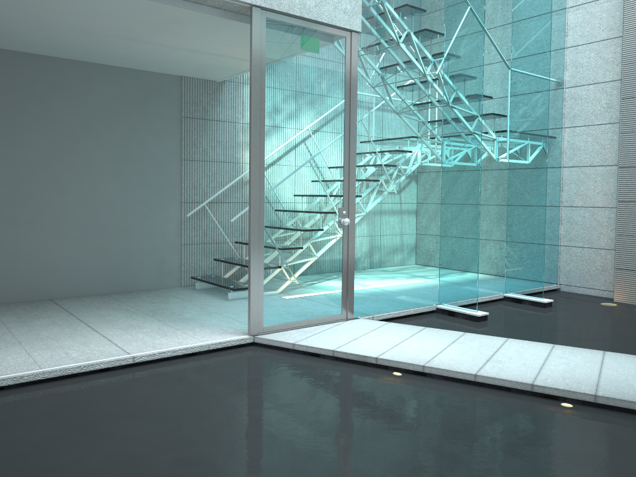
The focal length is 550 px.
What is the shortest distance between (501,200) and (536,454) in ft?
10.8

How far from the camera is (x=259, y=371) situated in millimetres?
2960

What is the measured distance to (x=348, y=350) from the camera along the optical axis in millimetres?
3161

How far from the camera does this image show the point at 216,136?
5.43 meters

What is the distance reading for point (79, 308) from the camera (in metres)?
4.21

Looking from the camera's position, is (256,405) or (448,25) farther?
(448,25)

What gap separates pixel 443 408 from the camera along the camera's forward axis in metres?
2.47

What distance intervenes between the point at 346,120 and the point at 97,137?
2281 mm

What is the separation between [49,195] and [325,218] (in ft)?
7.83

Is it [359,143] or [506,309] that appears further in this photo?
[506,309]

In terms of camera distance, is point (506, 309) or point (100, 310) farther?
point (506, 309)

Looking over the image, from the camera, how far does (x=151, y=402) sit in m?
2.50

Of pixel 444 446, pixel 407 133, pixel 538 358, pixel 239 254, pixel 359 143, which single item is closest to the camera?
pixel 444 446

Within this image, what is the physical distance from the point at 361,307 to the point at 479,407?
161 cm

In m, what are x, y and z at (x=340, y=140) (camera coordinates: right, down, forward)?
(0.16, -0.55, 3.85)

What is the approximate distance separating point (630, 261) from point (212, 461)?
4.44m

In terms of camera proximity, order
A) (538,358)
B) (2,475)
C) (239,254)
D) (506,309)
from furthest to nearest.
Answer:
(239,254) → (506,309) → (538,358) → (2,475)

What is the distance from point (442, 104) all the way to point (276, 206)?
1.81m

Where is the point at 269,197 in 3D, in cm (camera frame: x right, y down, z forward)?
(-31, -14, 351)

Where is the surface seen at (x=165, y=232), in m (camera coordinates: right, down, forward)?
(-1.43, 0.12, 5.16)

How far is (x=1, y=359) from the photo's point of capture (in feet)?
9.57

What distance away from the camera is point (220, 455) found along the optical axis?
199 cm

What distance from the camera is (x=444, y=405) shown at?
2504 mm
